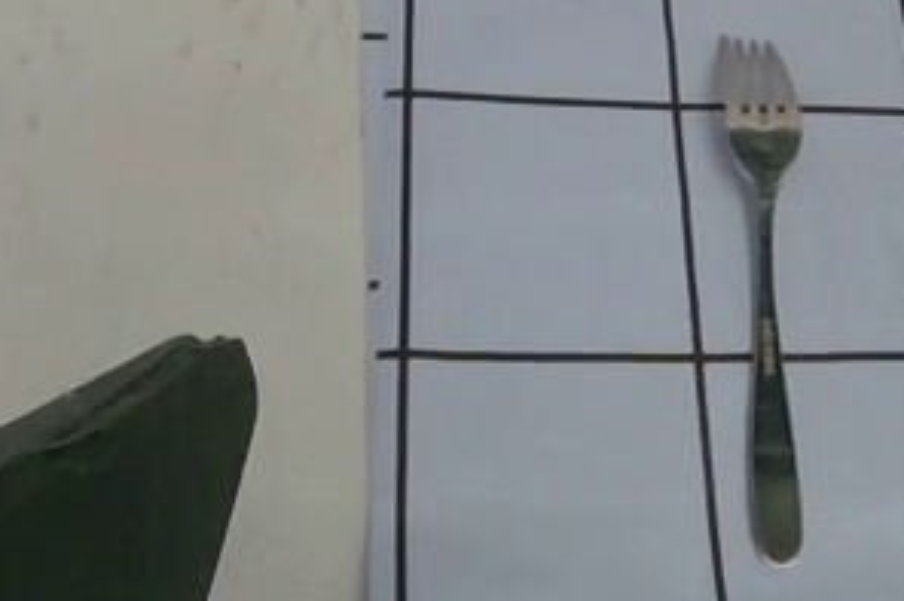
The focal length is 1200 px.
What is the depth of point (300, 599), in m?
0.297
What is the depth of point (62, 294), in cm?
32.0
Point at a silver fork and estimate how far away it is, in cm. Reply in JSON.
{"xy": [755, 89], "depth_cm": 37.3}
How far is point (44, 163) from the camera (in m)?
0.335
